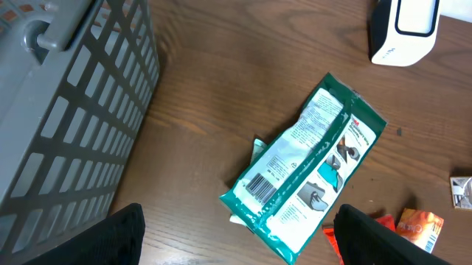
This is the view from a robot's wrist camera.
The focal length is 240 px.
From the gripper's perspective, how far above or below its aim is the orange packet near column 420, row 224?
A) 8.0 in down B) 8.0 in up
A
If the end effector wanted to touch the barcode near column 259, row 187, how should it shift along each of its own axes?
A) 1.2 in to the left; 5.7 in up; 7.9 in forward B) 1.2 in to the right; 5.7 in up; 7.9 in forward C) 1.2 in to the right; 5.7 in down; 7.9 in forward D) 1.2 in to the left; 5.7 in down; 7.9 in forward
C
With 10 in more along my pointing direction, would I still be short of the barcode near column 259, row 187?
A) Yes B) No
B
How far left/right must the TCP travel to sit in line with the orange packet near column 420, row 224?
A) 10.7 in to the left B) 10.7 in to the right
B
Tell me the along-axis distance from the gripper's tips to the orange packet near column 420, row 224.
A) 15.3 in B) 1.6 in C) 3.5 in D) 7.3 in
D
